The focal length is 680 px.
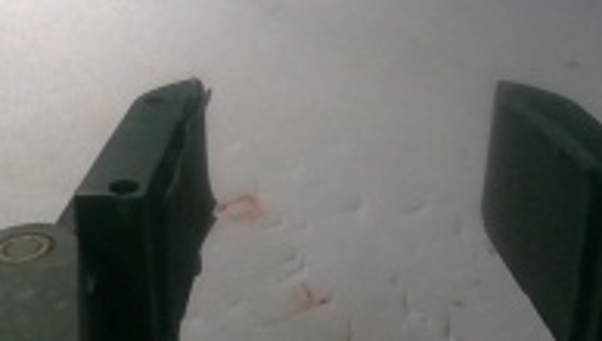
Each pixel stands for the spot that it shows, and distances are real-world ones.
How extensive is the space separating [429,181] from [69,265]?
103 mm

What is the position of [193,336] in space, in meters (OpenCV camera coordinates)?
(-0.021, 0.032, 0.135)

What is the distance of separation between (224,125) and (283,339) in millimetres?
60

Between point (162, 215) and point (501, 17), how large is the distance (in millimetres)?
148

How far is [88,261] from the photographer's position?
2.95 inches

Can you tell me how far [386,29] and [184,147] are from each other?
4.66 inches

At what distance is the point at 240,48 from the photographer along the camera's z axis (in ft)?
0.62

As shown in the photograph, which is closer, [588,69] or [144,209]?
[144,209]

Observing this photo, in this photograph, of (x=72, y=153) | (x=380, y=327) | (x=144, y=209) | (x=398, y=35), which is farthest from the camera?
(x=398, y=35)

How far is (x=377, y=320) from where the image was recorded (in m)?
0.14

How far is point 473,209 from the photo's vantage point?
15.2 cm

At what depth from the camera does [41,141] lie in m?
0.17

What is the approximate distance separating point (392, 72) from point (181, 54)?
6.0 cm

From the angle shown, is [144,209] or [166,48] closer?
[144,209]

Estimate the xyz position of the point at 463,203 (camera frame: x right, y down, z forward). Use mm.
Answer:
(37, 7, 153)

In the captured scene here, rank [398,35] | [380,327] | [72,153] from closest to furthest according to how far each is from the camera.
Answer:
[380,327]
[72,153]
[398,35]

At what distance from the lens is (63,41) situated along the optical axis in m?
0.20

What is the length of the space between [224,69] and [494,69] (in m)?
0.07

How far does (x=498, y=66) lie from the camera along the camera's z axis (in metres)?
0.18

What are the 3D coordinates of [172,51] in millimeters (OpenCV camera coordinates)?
(-37, -34, 191)

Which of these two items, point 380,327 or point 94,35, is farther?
point 94,35

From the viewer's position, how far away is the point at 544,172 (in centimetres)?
8.4

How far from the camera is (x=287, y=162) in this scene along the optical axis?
0.535 ft
